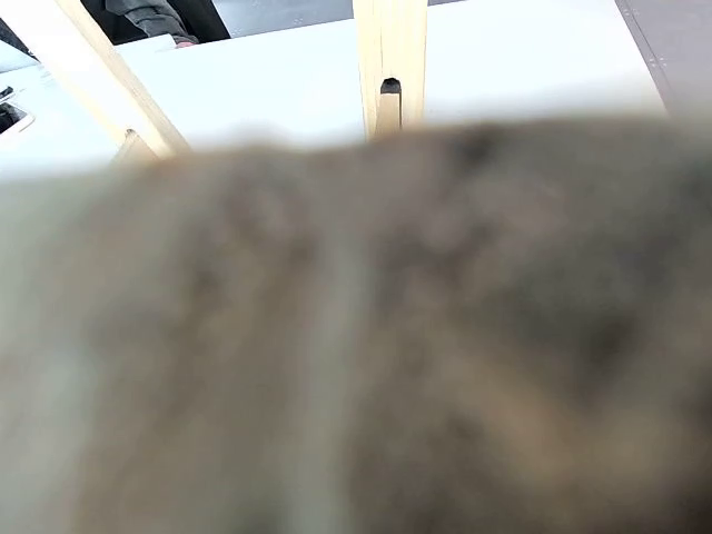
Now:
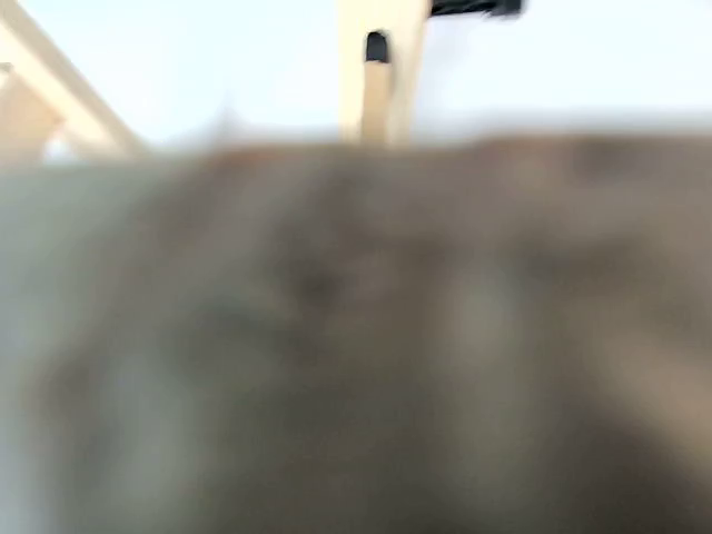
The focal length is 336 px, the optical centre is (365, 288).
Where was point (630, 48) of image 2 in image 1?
[517, 74]
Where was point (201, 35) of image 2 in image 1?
hidden
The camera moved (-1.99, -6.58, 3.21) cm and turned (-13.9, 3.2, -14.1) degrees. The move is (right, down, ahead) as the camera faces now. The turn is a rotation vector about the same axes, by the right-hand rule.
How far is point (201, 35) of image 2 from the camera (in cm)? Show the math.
In image 1: hidden, so can't triangulate
Depth: about 34.3 cm
